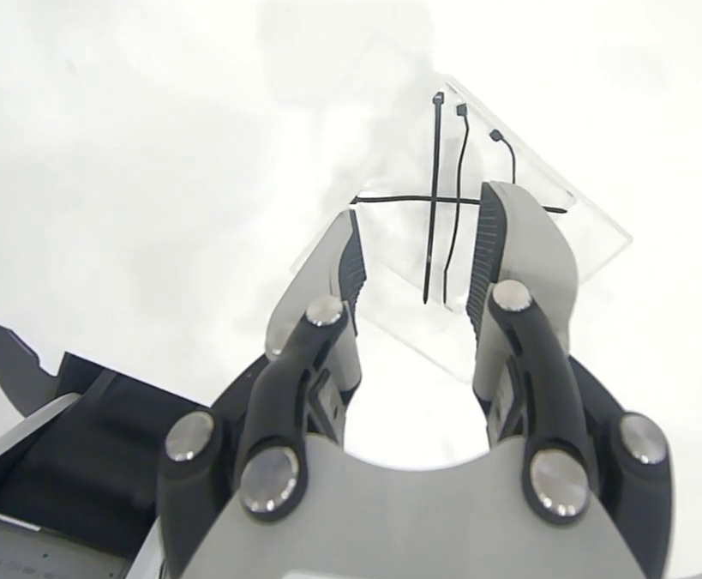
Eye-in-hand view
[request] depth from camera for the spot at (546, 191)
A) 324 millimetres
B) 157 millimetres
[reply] B
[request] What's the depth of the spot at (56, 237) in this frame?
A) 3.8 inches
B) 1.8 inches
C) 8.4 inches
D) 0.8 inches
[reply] C
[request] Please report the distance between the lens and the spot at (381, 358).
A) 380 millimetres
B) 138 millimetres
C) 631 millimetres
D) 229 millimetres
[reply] D
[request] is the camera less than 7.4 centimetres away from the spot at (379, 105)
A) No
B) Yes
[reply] A
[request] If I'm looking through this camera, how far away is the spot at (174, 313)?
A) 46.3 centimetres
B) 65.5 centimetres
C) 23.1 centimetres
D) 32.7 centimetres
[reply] C
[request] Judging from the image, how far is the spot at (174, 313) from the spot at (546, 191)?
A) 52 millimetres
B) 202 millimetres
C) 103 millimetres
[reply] B
